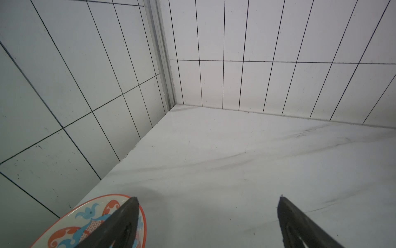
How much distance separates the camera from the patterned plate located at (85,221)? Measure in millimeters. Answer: 194 millimeters.
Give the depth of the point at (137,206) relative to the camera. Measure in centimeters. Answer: 8.9 centimeters.
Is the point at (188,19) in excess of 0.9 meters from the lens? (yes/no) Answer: No.
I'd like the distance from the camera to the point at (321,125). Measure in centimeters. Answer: 35.5 centimeters.
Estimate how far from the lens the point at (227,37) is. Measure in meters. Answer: 0.376 meters.
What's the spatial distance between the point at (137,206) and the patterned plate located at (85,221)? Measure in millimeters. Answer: 179 millimeters.
